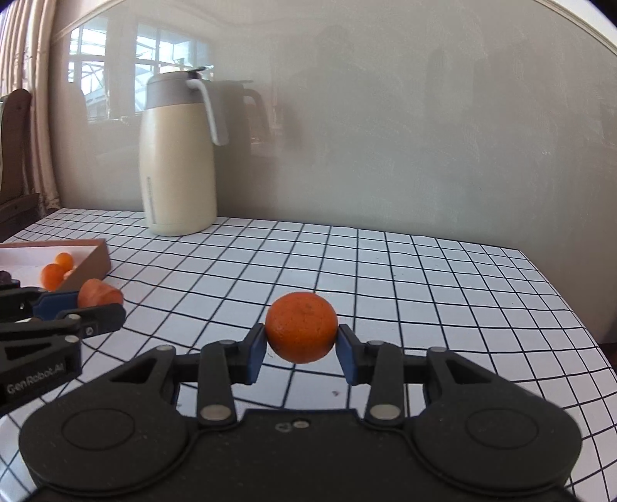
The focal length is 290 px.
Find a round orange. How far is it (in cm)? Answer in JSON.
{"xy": [300, 321], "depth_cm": 13.7}
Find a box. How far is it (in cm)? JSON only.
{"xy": [93, 258], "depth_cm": 30.5}
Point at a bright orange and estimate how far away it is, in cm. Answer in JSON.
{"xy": [65, 260], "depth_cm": 31.5}
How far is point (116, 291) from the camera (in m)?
0.168
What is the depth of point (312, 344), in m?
0.135
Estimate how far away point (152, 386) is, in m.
0.063
